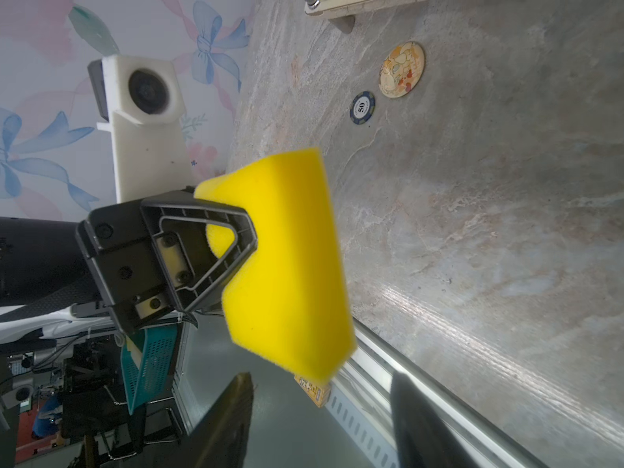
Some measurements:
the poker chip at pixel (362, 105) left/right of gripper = right
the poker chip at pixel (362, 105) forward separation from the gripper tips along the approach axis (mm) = 331
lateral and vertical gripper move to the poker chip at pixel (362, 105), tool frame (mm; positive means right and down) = [61, -75]
